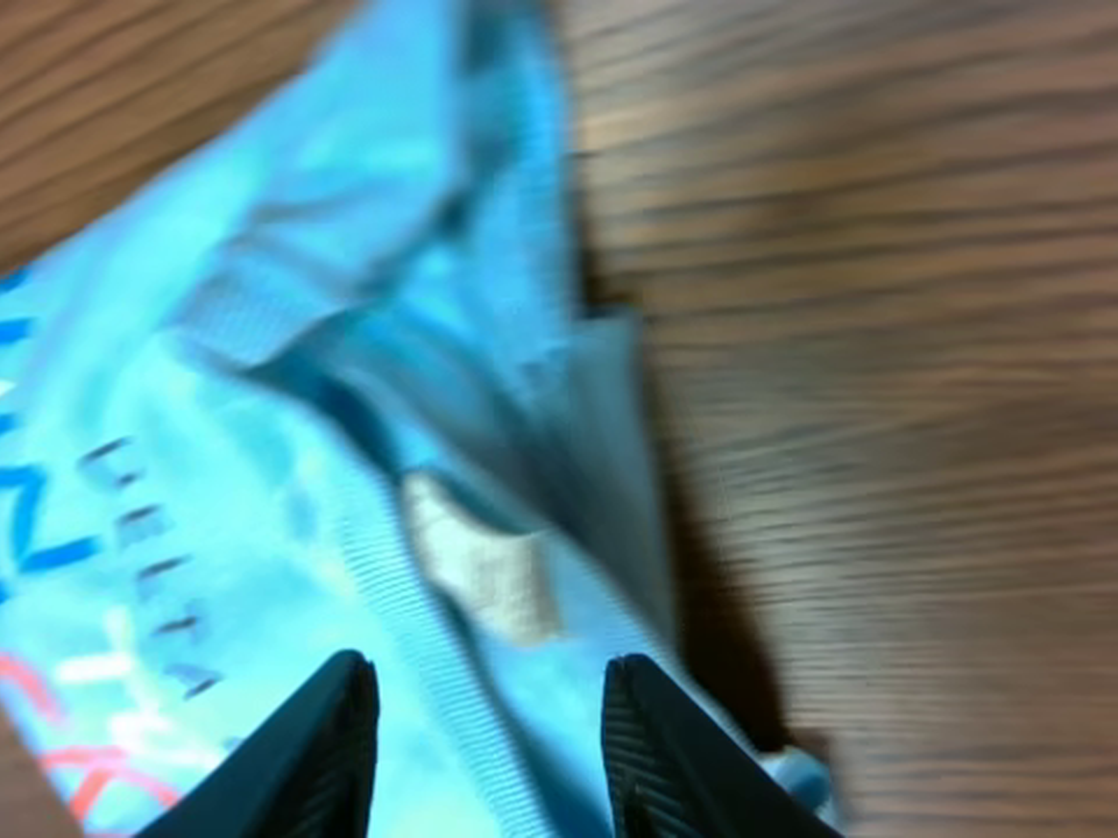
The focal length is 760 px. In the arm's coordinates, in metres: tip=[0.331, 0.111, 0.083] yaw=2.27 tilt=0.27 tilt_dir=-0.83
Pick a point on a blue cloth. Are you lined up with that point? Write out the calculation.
Blue cloth: pixel (287, 443)
Where the gripper would land: (584, 432)
Error right in the picture ≈ -0.067 m
Error up in the picture ≈ -0.008 m
Picture right, in the arm's axes = (cos(yaw), sin(yaw)) = (cos(2.27), sin(2.27)) = (-0.644, 0.765)
Picture up, in the arm's axes = (-sin(yaw), cos(yaw)) = (-0.765, -0.644)
Move = error right * picture right + error up * picture up = -0.067 * (-0.644, 0.765) + (-0.008) * (-0.765, -0.644) = (0.049, -0.046) m
Target = tip + move = (0.331, 0.111) + (0.049, -0.046) = (0.380, 0.065) m
Distance to move = sqrt(0.049^2 + (-0.046)^2) = 0.067 m
Lined up (within 0.02 m)? 0.067 >= 0.02, so no
